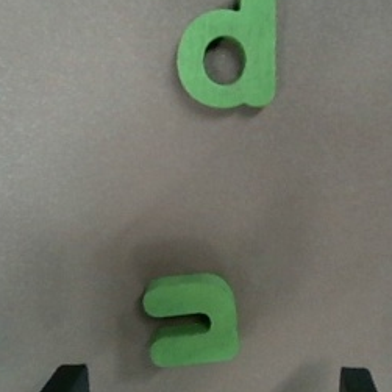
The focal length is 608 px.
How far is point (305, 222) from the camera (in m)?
0.166
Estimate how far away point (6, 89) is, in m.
0.153
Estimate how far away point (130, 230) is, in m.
0.163
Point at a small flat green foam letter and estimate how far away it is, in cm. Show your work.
Pixel: (220, 320)
Edges: (185, 275), (195, 364)
Span in pixels = √((195 - 185)² + (364 - 275)²) = 90 px
True span ≈ 2.4 cm
Depth = focal length · true span / span in pixels = 608 · 2.4 / 90 = 16.2 cm
